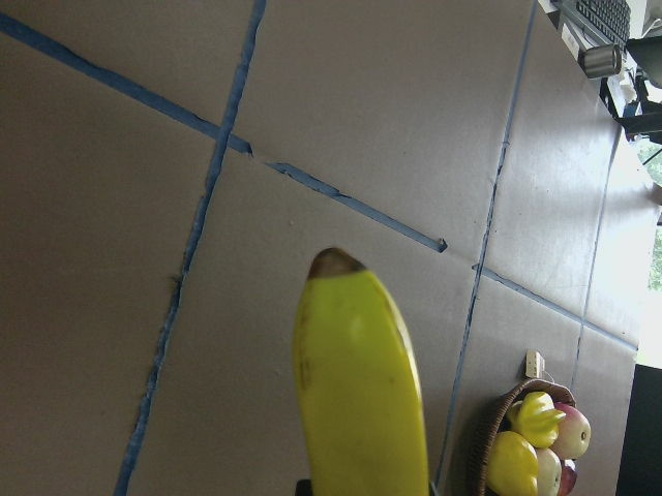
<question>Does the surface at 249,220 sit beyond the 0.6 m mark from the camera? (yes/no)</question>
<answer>no</answer>
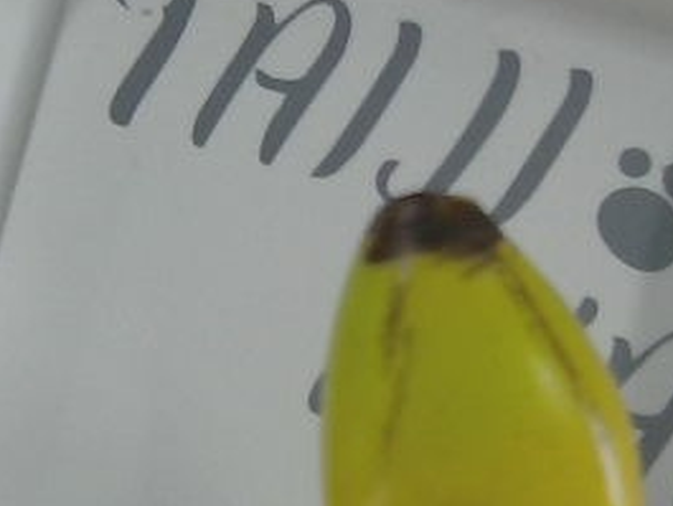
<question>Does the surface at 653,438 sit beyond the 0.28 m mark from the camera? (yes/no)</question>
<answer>no</answer>
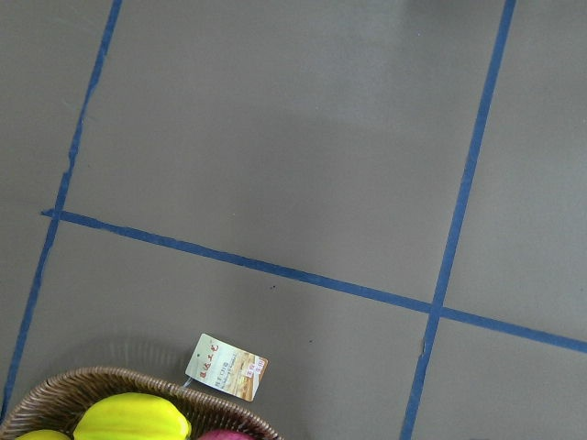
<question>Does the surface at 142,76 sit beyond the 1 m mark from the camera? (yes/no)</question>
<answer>no</answer>
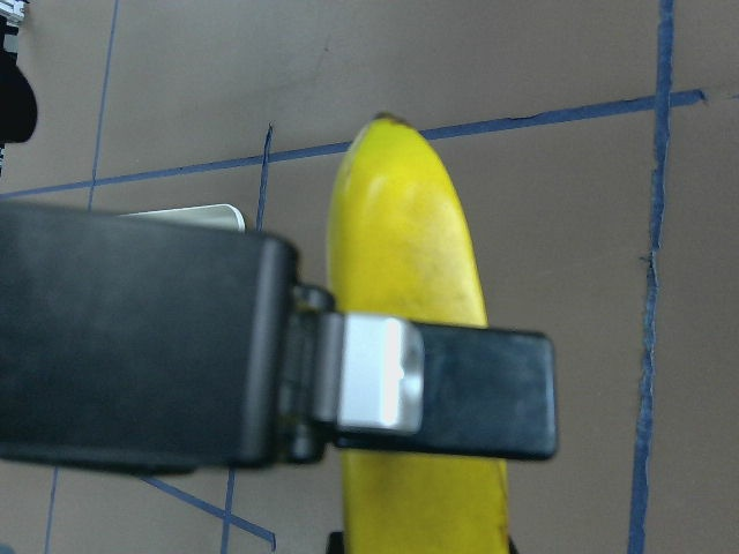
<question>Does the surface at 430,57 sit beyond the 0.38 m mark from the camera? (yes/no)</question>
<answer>yes</answer>
